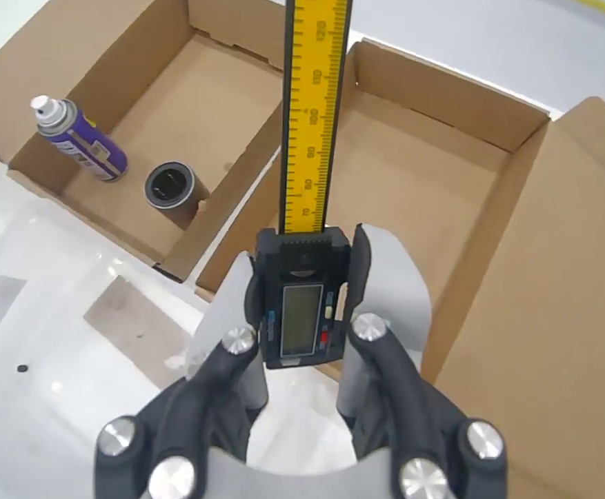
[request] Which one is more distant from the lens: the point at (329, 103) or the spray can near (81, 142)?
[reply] the spray can near (81, 142)
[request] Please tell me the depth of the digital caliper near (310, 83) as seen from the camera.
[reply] 89 millimetres
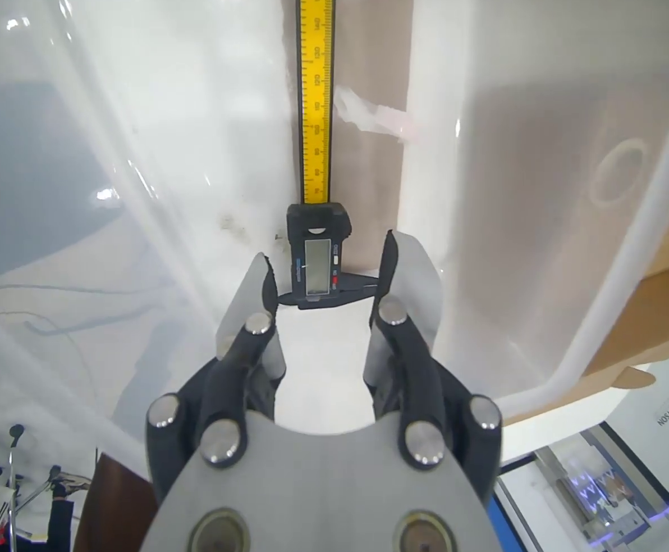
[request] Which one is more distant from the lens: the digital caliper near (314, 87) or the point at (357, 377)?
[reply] the point at (357, 377)
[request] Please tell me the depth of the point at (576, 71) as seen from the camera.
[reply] 79 millimetres
